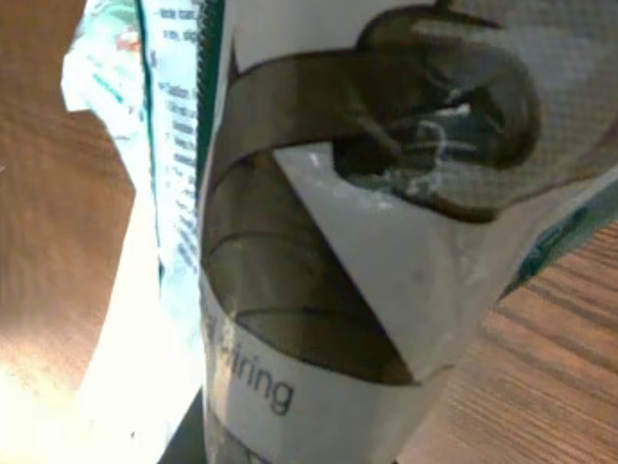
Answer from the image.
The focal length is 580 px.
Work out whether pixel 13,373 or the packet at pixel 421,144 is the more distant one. Pixel 13,373
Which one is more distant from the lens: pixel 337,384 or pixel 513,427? Pixel 513,427
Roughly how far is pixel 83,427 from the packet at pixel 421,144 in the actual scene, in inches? 15.5 in
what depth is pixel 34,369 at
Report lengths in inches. 17.1 in
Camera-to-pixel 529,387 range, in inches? 7.4 in
